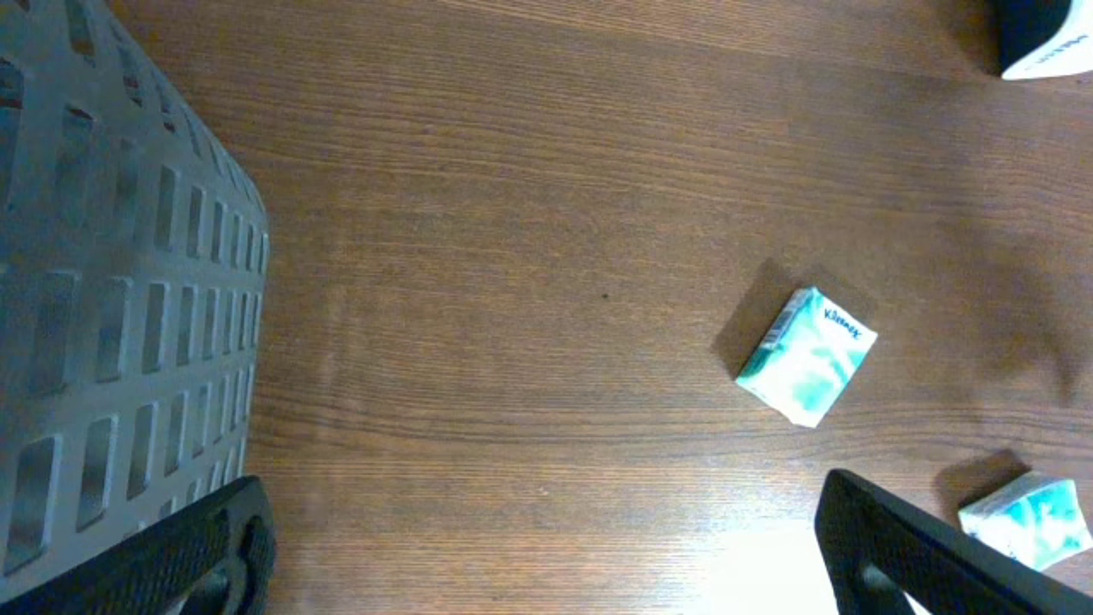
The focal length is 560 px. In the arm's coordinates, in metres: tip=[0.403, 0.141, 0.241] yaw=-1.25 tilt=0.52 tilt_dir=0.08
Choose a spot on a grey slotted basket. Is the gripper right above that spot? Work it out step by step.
Grey slotted basket: at (134, 231)
Where the gripper would land: (491, 381)
Gap right in the picture ≈ -0.104 m
Gap up in the picture ≈ 0.056 m
Picture right, in the arm's axes = (cos(yaw), sin(yaw)) = (cos(-1.25), sin(-1.25)) = (0.315, -0.949)
Picture up, in the arm's axes = (-sin(yaw), cos(yaw)) = (0.949, 0.315)
Move = gap right * picture right + gap up * picture up = -0.104 * (0.315, -0.949) + 0.056 * (0.949, 0.315) = (0.020, 0.116) m
Target = tip + move = (0.403, 0.141) + (0.020, 0.116) = (0.423, 0.257) m
Distance to move = sqrt(0.020^2 + 0.116^2) = 0.118 m
Lined up (within 0.02 m)? 0.118 >= 0.02, so no
